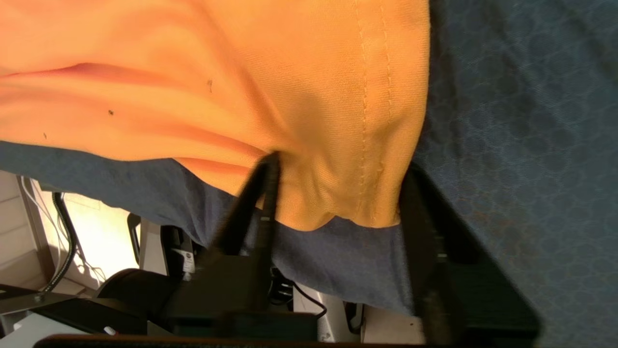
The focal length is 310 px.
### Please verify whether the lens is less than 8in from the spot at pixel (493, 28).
Yes.

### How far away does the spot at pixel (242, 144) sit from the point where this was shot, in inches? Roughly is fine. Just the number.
5

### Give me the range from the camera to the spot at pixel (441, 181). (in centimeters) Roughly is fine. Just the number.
13

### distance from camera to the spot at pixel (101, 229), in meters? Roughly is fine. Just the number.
1.10

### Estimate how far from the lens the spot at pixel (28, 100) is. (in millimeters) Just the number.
170

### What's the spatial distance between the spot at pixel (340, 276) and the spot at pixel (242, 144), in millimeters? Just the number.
103

